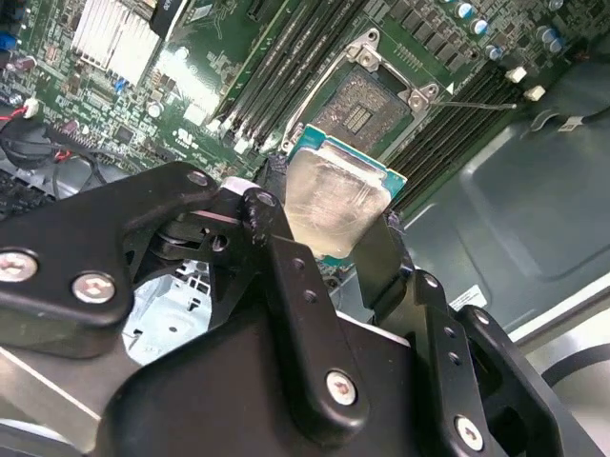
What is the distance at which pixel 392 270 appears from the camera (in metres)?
0.128

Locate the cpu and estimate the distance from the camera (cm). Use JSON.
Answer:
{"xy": [335, 196], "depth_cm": 14.4}

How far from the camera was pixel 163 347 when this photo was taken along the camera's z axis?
0.965 ft

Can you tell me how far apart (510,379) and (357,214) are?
3.01 inches

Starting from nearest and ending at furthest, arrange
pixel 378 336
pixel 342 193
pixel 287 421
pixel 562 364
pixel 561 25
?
pixel 287 421 < pixel 378 336 < pixel 342 193 < pixel 561 25 < pixel 562 364

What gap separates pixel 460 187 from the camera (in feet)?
0.939

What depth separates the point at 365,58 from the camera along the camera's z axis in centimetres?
24.5

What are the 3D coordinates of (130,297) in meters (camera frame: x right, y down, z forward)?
(-0.029, 0.012, 0.063)

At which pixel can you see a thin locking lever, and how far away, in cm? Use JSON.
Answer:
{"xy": [477, 106], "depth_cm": 26.3}

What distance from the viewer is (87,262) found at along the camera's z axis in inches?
2.50

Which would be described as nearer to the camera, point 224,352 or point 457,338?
point 224,352

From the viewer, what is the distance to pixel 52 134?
279 mm

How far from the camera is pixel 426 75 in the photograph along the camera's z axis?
0.254 meters

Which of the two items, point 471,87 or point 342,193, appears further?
point 471,87

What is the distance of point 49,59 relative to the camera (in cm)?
25.1

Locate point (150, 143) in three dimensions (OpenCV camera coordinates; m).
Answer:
(-0.116, -0.063, 0.285)

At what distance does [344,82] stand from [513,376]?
21.2 centimetres

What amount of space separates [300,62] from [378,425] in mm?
232

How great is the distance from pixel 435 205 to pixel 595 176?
112mm
